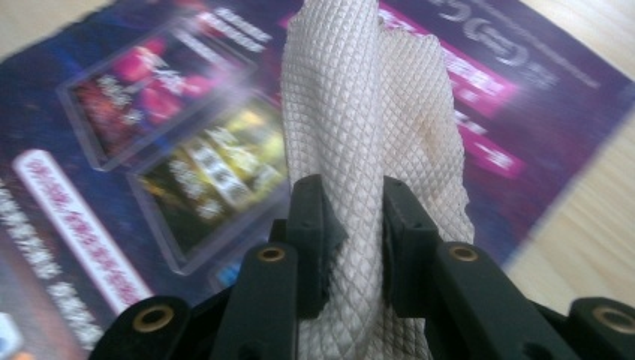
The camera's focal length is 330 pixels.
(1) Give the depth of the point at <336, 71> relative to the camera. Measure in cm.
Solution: Depth: 8.6 cm.
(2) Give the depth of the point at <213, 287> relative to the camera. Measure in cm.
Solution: Depth: 10.3 cm.
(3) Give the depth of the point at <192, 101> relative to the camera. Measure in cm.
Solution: Depth: 12.7 cm.
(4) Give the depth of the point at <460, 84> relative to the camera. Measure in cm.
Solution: Depth: 13.7 cm.
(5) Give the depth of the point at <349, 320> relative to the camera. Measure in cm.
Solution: Depth: 7.3 cm.
